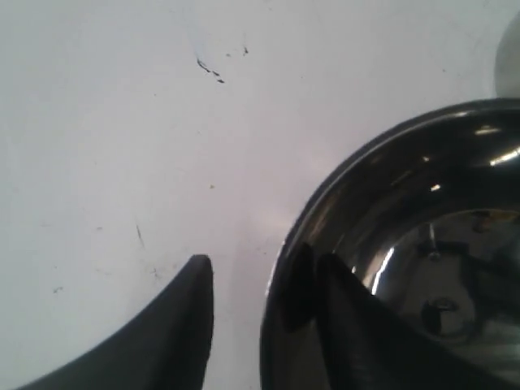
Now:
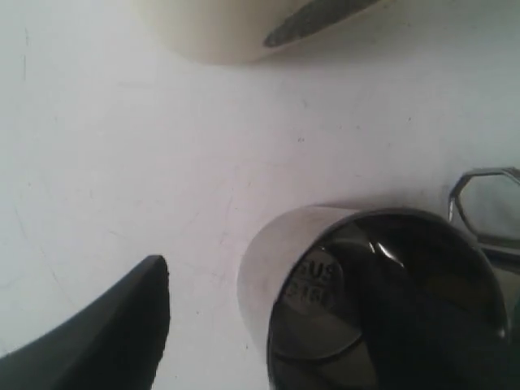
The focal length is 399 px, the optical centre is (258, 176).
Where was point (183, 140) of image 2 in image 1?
out of view
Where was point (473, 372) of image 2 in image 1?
on the gripper
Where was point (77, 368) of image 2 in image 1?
on the gripper
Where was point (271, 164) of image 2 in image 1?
out of view
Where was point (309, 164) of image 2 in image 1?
out of view
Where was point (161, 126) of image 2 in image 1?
out of view
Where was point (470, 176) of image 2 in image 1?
out of view
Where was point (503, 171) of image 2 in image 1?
out of view
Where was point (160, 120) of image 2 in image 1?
out of view
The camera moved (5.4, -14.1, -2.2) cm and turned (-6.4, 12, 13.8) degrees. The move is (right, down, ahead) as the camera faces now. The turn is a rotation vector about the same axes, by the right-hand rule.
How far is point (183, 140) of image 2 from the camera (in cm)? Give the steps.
Match in image 1: out of view, so can't triangulate
Depth ≈ 20.0 cm
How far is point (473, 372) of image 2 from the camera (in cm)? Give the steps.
Match in image 1: it moves with the camera, so can't triangulate
Depth ≈ 6.3 cm
